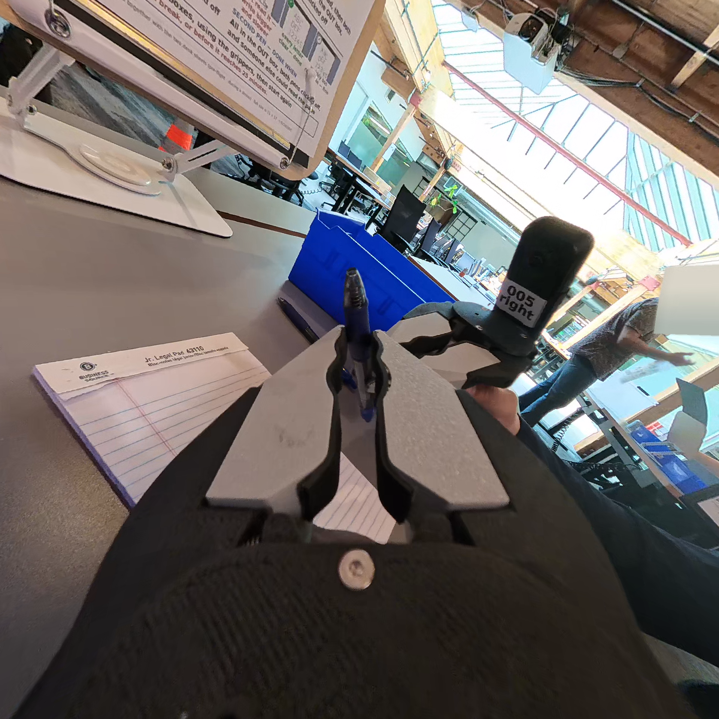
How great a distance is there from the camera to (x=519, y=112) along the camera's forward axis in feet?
15.861

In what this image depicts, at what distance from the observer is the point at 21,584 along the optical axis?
10.5 cm

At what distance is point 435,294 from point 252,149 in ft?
1.192

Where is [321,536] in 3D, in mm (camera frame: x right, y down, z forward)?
(-23, 106, 181)

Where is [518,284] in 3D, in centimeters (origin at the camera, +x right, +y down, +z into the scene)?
(12.6, -5.9, 24.0)

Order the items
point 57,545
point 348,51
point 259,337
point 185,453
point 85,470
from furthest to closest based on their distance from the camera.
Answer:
point 348,51
point 259,337
point 85,470
point 57,545
point 185,453

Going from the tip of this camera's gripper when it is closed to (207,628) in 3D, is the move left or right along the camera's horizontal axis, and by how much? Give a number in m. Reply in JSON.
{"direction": "left", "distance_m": 0.022}

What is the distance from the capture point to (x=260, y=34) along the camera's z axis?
0.267 meters

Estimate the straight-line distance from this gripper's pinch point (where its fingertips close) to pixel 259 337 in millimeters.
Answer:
167

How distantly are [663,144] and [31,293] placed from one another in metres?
4.914

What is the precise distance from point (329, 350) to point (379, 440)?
0.149 ft

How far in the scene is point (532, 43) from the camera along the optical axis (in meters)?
2.774

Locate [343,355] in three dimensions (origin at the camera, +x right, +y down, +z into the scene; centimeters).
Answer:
(-0.7, -0.1, 12.7)

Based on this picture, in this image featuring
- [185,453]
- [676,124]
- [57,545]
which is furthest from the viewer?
[676,124]

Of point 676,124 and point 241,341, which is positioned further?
point 676,124

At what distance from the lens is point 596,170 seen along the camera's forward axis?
474.5cm

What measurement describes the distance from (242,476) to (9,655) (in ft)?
0.357

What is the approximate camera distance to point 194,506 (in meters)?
0.063

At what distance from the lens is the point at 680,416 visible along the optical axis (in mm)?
1974

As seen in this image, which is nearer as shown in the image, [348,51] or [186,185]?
[348,51]

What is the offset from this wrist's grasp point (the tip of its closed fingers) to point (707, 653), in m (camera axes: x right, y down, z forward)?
(0.328, 0.291, 0.131)

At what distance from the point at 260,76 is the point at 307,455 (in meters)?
0.371

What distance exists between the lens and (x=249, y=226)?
48.0 centimetres

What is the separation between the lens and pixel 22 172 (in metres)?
0.246

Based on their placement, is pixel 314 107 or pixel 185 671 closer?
pixel 185 671

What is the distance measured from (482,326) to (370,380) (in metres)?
0.125

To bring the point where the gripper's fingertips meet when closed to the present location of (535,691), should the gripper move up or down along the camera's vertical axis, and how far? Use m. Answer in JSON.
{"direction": "down", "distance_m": 0.057}
